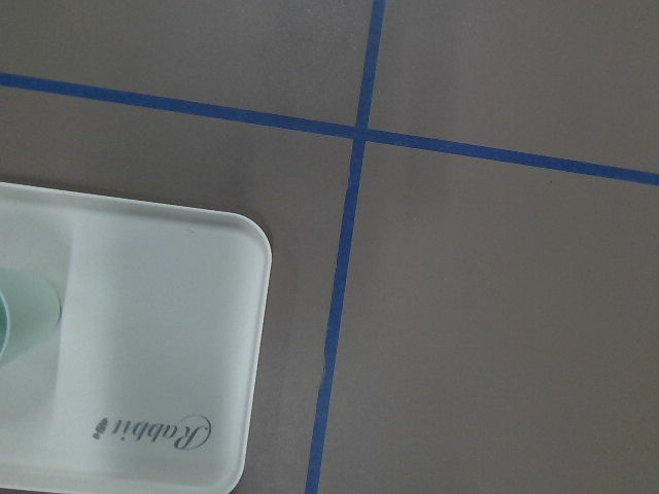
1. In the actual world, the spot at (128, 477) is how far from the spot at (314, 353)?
Approximately 17.0 centimeters.
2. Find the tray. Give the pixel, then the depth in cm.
(154, 310), 36.6 centimeters
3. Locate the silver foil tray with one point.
No silver foil tray visible.
